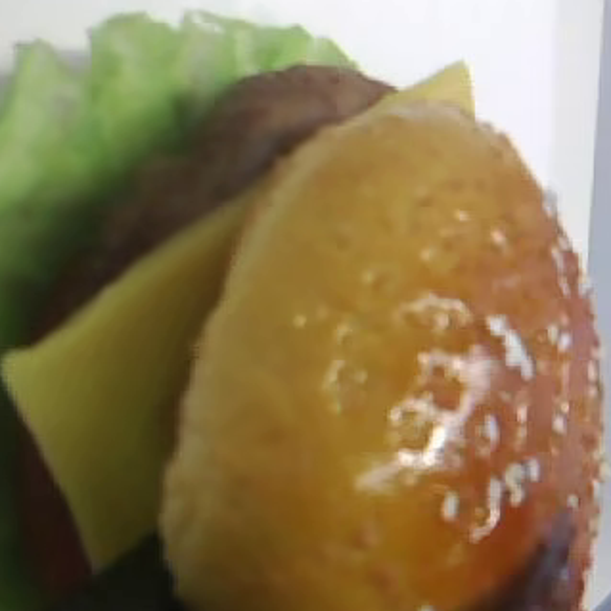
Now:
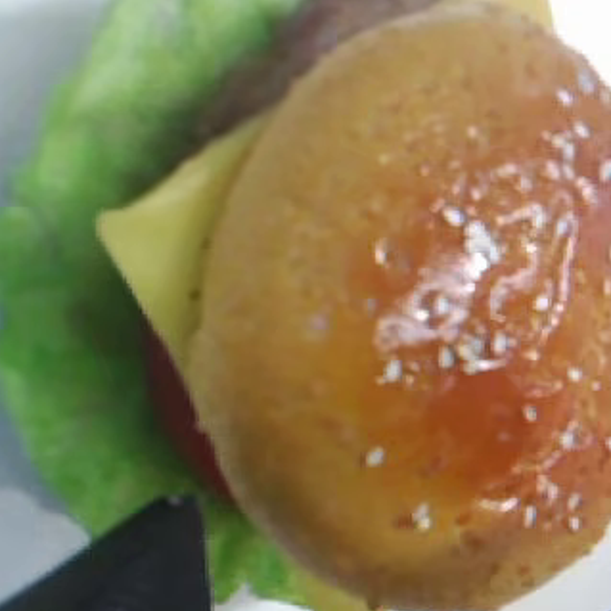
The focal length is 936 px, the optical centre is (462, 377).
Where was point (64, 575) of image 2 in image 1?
on the gripper
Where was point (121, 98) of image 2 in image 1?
[8, 194]
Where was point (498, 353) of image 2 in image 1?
moved
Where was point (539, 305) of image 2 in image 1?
moved
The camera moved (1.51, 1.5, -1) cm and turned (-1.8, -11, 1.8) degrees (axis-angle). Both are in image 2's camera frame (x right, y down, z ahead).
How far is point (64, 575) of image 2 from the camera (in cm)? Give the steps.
Same point in image 1: it moves with the camera, so can't triangulate
Estimated depth ≈ 9.4 cm
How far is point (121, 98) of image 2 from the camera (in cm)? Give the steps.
Same point in image 1: (8, 194)
Lens distortion: small
Corrected for the turn = (8, 194) rotated by (1.8, 11, -1.8) degrees = (206, 188)
Disparity in y = 188 - 98 = 90 px
Pixels from centre = 188 - 377 = -189 px
Depth = (focal length · move down - pixels from centre · move ahead) / disparity = (936 · 1.5 - (-189) · (-1)) / 90 = (1404 - 189) / 90 = 1215 / 90 = 13.5 cm
